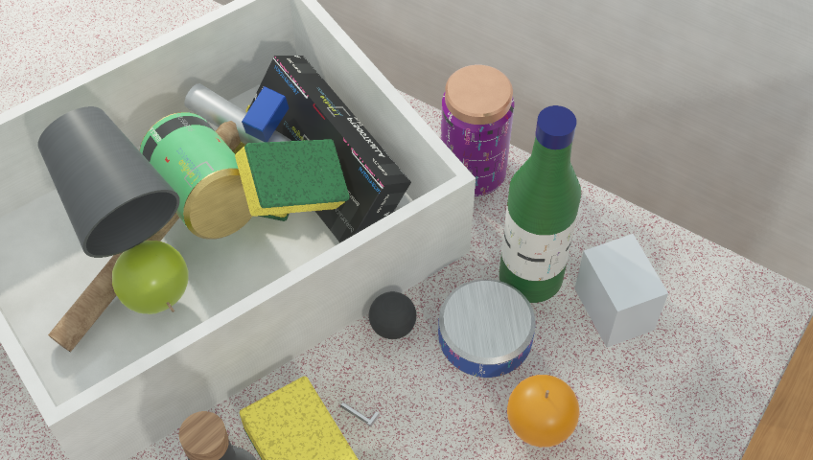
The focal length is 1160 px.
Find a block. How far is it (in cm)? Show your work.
Location: (265, 114)
Edges: (252, 135), (278, 93)
Size in the image = sqrt((278 - 252)^2 + (135 - 93)^2) = 49 px
True size: about 4.6 cm
Depth = focal length * true size / size in the image = 1160 * 4.6 / 49 = 108.9 cm
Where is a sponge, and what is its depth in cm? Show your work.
Location: (291, 176)
Edges: (242, 180), (341, 171)
Size in the image = sqrt((341 - 242)^2 + (180 - 171)^2) = 99 px
True size: about 9.3 cm
Depth = focal length * true size / size in the image = 1160 * 9.3 / 99 = 109.0 cm
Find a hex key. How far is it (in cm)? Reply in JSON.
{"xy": [360, 415], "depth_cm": 99.9}
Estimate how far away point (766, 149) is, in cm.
139.1
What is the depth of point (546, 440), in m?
0.954
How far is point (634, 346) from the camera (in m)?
1.039
